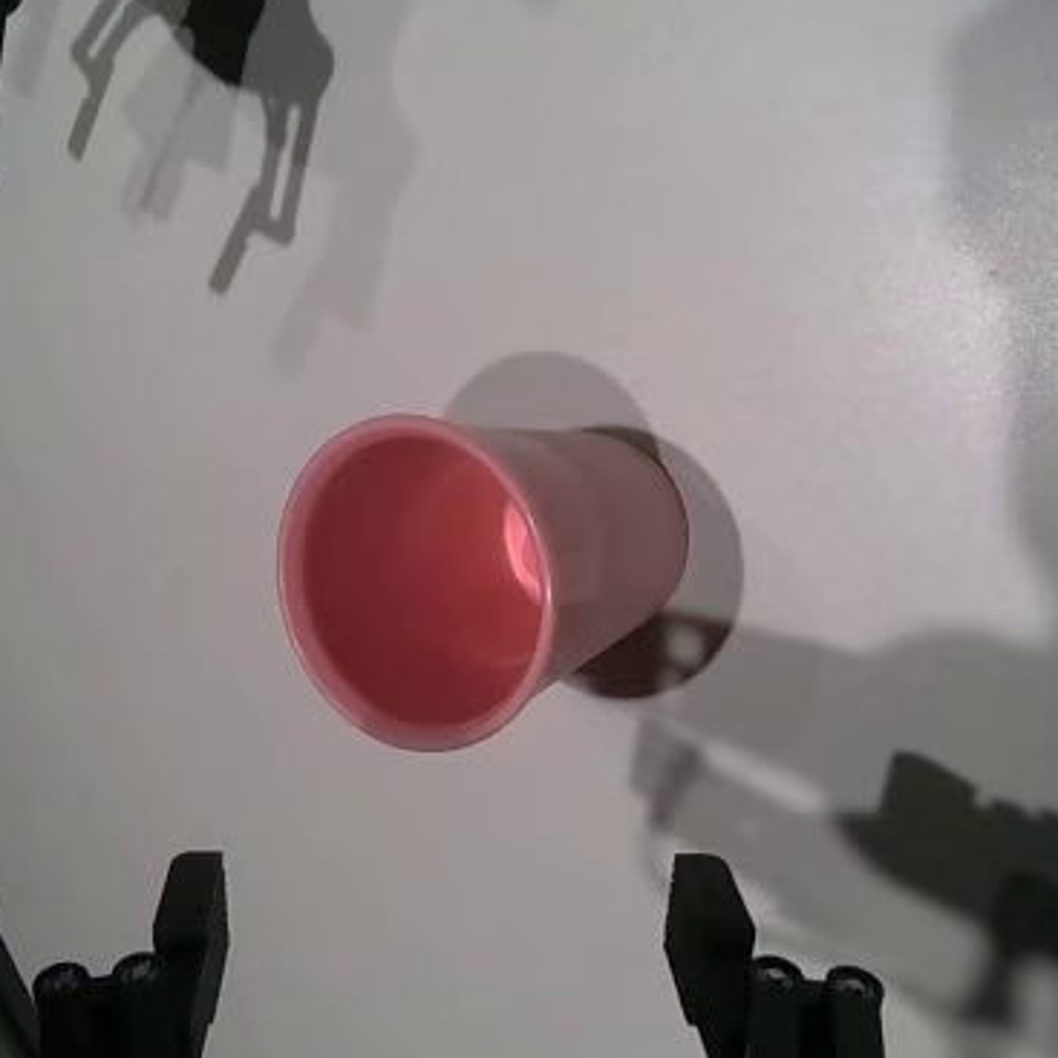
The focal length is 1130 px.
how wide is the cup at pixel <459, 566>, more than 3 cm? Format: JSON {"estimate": true}
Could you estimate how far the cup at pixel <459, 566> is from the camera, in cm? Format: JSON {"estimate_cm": 28.8}
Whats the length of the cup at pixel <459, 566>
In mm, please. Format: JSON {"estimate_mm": 94}
